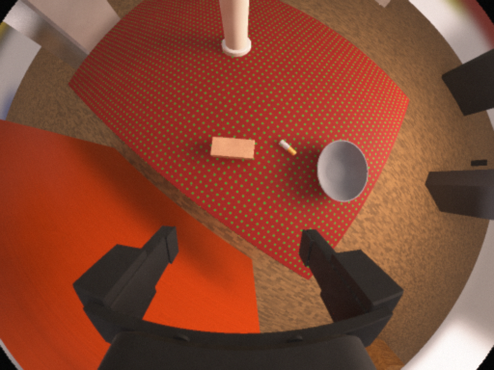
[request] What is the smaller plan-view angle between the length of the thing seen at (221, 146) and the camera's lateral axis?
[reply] approx. 5 degrees
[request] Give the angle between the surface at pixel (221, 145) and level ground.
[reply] approx. 0 degrees
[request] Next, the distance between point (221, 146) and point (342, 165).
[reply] approx. 0.33 m
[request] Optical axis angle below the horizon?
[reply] approx. 89 degrees
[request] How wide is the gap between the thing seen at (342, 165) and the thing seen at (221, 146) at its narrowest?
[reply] approx. 0.16 m
